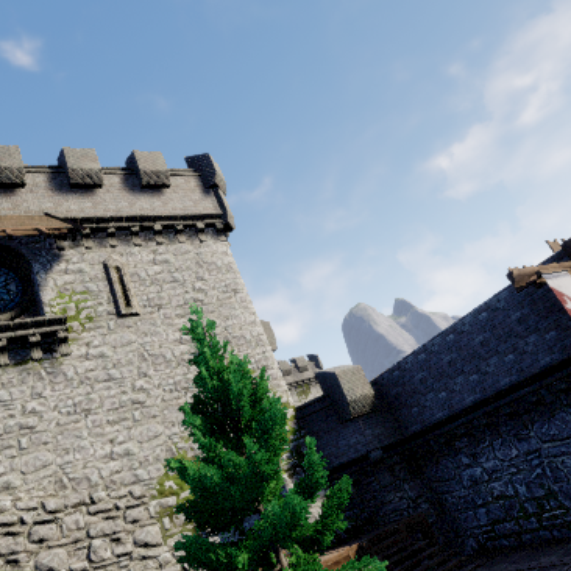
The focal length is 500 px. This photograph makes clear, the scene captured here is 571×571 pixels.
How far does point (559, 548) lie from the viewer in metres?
14.4

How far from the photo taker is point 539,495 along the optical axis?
15.9 meters

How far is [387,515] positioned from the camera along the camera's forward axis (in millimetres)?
18155

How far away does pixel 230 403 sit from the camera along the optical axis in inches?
368

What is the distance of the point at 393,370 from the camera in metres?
19.6

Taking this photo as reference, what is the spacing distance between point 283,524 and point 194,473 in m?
1.62

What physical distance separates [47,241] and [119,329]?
14.8 feet

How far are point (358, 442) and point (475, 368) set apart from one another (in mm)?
5103

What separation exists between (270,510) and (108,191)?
1692cm

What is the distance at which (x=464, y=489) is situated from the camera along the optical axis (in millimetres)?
18101

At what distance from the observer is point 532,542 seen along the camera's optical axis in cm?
1620

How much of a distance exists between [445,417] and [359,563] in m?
11.1

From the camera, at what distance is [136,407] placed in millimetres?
16608

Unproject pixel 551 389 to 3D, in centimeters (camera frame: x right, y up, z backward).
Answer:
(779, -310, -1529)

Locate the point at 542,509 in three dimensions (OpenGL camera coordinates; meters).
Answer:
(7.84, -6.94, -15.86)

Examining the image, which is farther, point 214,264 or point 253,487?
point 214,264

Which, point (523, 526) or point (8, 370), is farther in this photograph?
point (523, 526)

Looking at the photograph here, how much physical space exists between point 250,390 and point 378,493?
11617mm

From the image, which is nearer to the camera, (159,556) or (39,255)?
(159,556)

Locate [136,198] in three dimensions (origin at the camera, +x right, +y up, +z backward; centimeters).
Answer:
(-649, 369, -2115)

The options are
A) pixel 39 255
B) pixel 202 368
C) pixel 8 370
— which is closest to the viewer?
pixel 202 368

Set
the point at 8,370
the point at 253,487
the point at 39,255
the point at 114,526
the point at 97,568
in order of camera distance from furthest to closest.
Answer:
the point at 39,255 > the point at 8,370 > the point at 114,526 > the point at 97,568 > the point at 253,487

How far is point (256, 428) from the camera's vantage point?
28.2ft
